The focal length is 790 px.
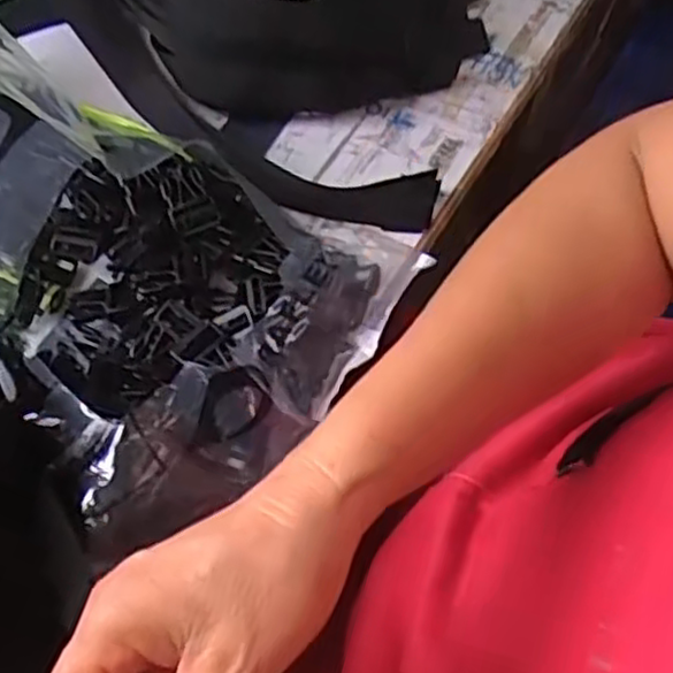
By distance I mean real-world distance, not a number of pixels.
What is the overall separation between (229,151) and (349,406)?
26.9 cm

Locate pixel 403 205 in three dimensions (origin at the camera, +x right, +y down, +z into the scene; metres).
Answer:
(0.042, -0.083, 0.517)

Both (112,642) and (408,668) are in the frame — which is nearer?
(112,642)

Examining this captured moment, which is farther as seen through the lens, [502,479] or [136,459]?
[502,479]

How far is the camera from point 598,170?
1.201 feet

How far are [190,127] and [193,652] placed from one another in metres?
0.370

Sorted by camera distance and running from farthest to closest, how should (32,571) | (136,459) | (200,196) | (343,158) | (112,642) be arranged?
1. (343,158)
2. (200,196)
3. (136,459)
4. (32,571)
5. (112,642)

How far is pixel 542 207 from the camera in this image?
36.3 centimetres

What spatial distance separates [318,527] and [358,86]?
390 millimetres

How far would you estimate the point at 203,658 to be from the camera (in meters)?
0.247

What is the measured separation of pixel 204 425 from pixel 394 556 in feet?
0.477

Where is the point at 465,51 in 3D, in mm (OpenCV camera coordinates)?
(94, -209, 610)

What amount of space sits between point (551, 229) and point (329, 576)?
0.183 metres

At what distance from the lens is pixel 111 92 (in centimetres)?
57.9

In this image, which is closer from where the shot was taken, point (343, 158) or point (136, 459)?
point (136, 459)

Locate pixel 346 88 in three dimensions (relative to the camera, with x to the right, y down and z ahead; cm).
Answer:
(0.6, -17.2, 57.2)

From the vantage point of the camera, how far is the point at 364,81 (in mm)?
574

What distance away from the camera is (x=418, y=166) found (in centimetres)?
55.8

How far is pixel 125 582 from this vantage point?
25.4 centimetres

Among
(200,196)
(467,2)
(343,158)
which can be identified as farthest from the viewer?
(467,2)

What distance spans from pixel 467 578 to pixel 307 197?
257 mm

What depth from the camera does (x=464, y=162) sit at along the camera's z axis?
0.556 m

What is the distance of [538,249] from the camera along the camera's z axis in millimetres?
351
